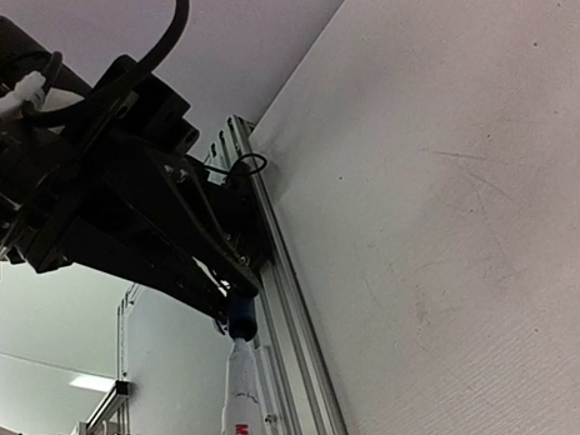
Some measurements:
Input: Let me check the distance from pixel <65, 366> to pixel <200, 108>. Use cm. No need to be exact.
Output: 142
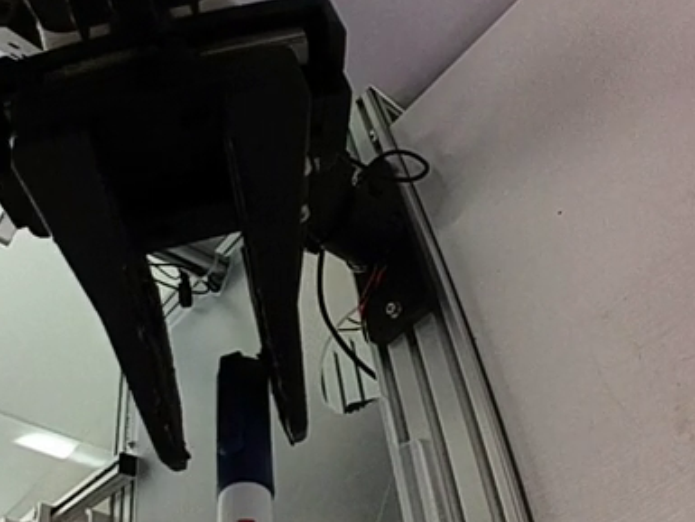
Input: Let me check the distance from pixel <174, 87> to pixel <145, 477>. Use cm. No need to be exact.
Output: 73
